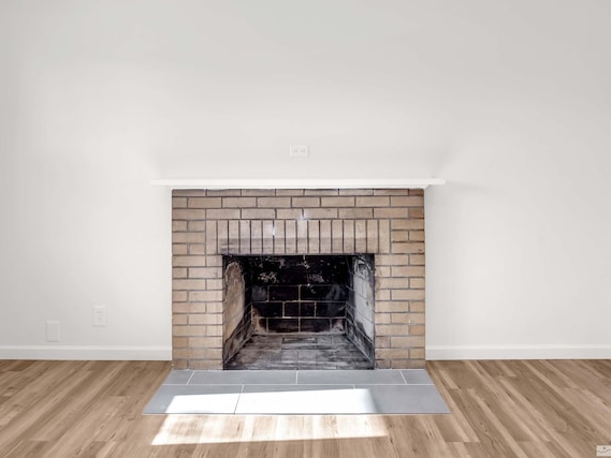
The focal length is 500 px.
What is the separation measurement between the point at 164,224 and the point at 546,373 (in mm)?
2401

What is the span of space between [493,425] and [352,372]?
0.89m

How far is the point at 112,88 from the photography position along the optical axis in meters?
3.03

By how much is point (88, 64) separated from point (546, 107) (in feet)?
9.27

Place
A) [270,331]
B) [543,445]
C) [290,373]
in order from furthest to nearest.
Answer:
[270,331]
[290,373]
[543,445]

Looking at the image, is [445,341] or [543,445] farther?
[445,341]

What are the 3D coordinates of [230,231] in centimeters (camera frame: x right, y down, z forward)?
(-44, 1, 292)

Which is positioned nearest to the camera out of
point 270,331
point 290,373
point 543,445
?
point 543,445

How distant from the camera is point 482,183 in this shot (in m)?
3.08

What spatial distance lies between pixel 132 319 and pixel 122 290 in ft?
0.63

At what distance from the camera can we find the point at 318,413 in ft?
7.54

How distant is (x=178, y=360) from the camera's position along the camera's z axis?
9.57 feet

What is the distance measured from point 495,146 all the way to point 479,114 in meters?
0.22

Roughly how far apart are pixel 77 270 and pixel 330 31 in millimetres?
2148

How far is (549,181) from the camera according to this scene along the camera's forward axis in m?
3.09

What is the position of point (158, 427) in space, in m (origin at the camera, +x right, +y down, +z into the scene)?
(-0.64, 0.86, 2.15)

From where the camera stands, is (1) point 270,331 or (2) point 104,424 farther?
(1) point 270,331

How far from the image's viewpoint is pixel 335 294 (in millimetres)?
3463

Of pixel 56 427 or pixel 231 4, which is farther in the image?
pixel 231 4

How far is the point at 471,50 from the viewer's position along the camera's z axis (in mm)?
3041

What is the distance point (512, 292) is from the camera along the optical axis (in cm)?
310

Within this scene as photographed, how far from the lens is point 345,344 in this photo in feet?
10.9

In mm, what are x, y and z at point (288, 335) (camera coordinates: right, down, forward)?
(-121, 746, 3481)
